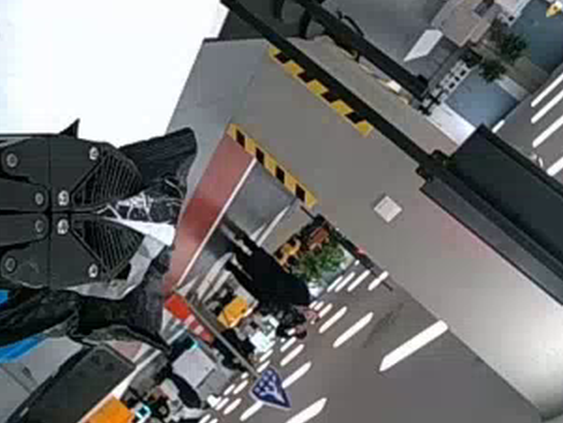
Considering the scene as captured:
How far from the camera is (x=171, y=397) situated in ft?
18.335

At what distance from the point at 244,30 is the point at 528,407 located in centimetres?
284.5

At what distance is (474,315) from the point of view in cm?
240.6

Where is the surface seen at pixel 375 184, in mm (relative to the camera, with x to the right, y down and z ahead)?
(553, -161, 2420)

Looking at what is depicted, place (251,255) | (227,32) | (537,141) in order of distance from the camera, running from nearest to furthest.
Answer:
1. (227,32)
2. (251,255)
3. (537,141)

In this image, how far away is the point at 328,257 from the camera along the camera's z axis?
8375mm

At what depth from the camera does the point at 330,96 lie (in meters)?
2.355

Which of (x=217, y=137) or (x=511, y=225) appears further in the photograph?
(x=217, y=137)

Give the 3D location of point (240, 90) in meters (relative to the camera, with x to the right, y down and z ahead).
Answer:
(-0.260, -0.760, 2.540)

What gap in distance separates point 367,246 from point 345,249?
5828mm

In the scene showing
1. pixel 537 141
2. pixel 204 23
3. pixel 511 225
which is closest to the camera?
pixel 204 23

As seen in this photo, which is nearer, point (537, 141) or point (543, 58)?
point (537, 141)

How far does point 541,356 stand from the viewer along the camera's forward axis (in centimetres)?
230.0

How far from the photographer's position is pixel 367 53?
2162mm

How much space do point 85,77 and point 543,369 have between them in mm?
2753

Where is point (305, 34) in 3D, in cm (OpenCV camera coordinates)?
(16.0, -117.3, 268.1)

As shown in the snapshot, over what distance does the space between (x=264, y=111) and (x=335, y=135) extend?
0.499 meters

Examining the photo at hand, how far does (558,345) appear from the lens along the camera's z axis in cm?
223.5

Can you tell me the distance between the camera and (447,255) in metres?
2.358

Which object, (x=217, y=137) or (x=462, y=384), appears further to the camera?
(x=462, y=384)

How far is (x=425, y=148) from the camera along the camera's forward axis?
7.928 ft

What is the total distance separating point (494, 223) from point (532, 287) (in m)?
1.009

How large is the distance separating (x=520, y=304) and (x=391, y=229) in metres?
0.798
